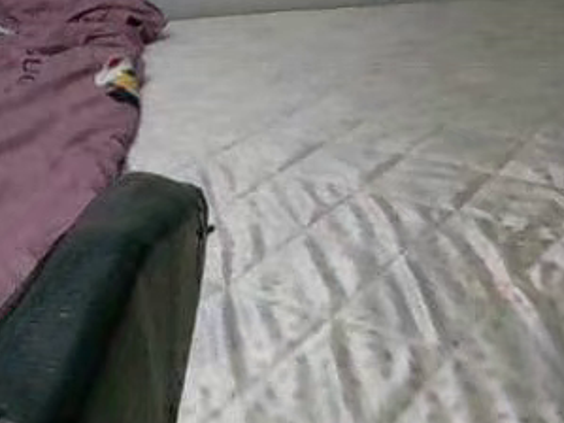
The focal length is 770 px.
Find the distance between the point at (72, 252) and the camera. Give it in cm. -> The camera is 7.5 centimeters from the point at (72, 252).
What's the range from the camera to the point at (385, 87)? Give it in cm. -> It's 96.5 centimeters away.
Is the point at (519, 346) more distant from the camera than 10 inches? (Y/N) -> Y.
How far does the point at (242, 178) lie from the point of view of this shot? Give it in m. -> Close to 0.748 meters.
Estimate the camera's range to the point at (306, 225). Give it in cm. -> Approximately 65.7 centimeters.
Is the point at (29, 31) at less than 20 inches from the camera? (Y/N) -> N.
